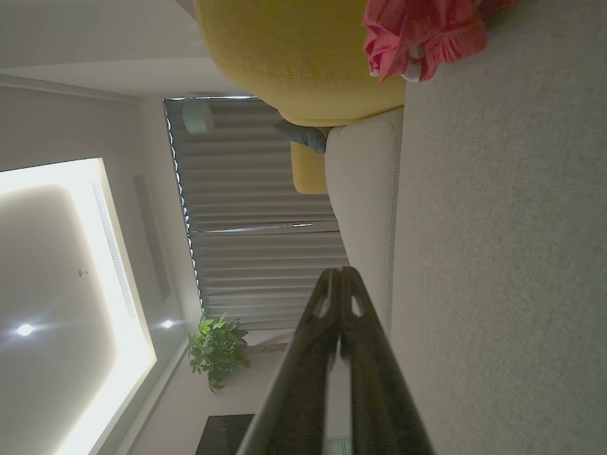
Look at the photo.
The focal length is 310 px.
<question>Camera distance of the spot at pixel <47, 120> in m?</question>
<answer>roughly 2.48 metres</answer>
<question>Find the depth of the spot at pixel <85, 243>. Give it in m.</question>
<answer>roughly 2.95 metres</answer>
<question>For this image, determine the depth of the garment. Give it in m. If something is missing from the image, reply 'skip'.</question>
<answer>roughly 0.15 metres</answer>
